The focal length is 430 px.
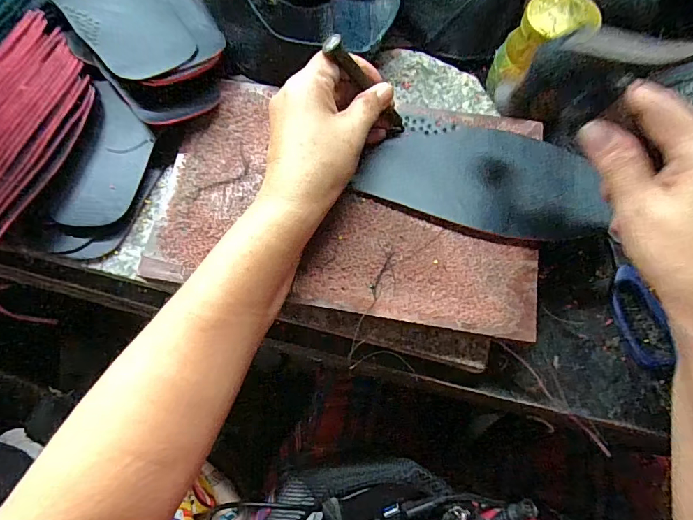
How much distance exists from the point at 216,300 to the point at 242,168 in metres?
0.128

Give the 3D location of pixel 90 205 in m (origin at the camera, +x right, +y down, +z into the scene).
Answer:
(-0.196, -0.042, 0.332)

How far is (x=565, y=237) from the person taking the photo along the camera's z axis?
0.308 metres

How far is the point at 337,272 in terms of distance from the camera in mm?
306

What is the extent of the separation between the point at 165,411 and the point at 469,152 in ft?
0.895

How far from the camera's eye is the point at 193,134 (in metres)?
0.347

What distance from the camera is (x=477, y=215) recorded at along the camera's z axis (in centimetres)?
31.6

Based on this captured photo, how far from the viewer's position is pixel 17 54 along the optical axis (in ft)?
1.187

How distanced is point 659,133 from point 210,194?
286 millimetres

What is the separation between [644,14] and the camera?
1.096 feet

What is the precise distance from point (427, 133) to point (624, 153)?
0.148 meters

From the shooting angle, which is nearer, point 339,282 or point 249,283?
point 249,283

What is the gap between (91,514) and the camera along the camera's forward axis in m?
0.205

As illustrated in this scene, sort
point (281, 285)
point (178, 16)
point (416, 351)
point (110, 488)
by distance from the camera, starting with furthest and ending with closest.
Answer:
1. point (178, 16)
2. point (416, 351)
3. point (281, 285)
4. point (110, 488)

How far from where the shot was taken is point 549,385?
1.032 feet

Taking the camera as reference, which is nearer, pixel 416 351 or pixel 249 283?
pixel 249 283

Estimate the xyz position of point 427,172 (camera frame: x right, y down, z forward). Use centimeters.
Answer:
(6.1, -6.7, 33.0)

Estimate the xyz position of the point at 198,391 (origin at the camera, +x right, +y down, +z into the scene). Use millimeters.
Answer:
(-81, 72, 238)

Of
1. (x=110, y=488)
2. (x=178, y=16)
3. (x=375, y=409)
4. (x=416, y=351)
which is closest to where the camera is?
(x=110, y=488)

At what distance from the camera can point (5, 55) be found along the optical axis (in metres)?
0.360

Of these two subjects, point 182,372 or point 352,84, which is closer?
point 182,372

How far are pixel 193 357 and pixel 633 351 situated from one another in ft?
1.004

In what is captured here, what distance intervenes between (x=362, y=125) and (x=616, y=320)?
23.7 cm
